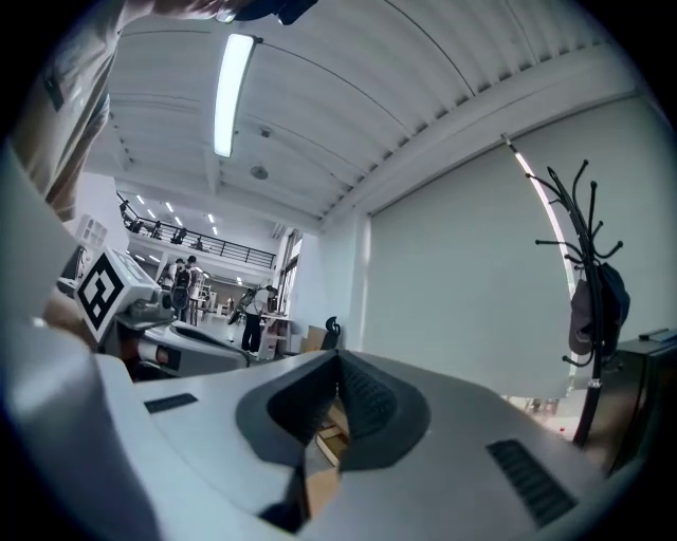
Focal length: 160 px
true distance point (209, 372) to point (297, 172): 2.49 metres.
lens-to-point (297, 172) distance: 2.04 metres.
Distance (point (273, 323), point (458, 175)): 3.30 metres.
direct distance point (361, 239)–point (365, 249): 0.15 metres.
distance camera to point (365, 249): 2.10 metres.
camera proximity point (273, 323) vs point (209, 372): Point (209, 372).
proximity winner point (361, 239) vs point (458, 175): Point (458, 175).
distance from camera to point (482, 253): 0.94 metres.
